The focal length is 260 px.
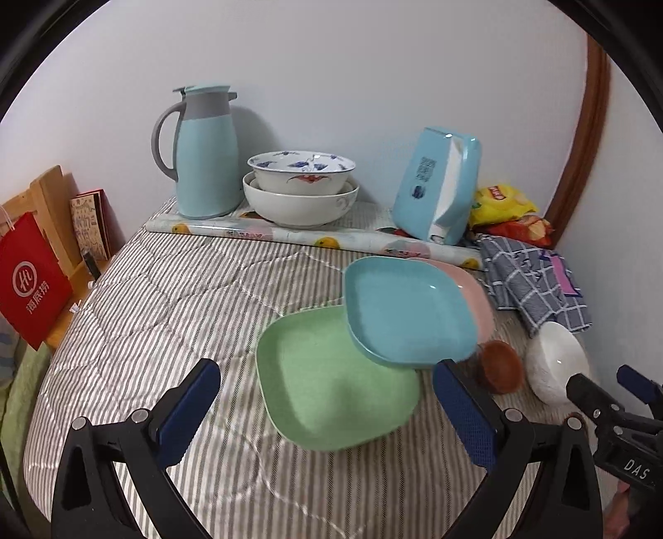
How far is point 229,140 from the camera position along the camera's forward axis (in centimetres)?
35.6

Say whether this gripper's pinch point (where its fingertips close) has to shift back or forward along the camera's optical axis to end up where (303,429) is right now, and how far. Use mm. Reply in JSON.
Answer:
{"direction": "forward", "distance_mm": 69}

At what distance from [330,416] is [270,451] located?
2.53 inches

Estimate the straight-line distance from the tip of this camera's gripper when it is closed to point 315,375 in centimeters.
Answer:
12.0

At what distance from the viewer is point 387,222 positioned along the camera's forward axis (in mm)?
472

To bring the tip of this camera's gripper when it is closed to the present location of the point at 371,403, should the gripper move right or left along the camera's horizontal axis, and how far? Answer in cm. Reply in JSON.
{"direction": "right", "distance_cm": 4.2}

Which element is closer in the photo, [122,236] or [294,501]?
[294,501]

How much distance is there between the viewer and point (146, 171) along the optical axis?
1.499ft

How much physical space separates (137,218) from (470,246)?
0.81 meters

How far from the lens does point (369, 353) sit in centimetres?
20.5

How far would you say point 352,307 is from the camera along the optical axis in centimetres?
25.3

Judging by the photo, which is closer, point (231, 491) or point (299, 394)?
point (231, 491)

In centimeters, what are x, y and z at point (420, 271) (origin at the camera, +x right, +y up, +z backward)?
(11.3, 2.0, -29.3)

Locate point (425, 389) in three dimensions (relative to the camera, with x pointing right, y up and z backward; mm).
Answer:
(104, -107, -241)

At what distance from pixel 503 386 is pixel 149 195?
797 millimetres

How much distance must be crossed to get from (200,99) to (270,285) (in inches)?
12.62

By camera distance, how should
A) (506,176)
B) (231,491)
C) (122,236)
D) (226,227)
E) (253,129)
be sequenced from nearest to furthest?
(231,491) → (226,227) → (253,129) → (506,176) → (122,236)

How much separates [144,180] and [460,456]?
2.579 feet

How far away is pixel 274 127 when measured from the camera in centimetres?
42.2

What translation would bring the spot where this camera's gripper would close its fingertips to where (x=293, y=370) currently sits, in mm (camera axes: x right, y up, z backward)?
(-33, -46, -110)

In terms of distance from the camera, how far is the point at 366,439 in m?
0.18

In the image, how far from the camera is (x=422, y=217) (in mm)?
396

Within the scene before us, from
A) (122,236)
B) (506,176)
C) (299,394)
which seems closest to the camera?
(299,394)

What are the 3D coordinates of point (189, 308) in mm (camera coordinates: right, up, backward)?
(-169, -25, -279)

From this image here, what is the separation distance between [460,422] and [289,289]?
0.27 meters

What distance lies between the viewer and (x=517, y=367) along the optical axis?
0.776ft
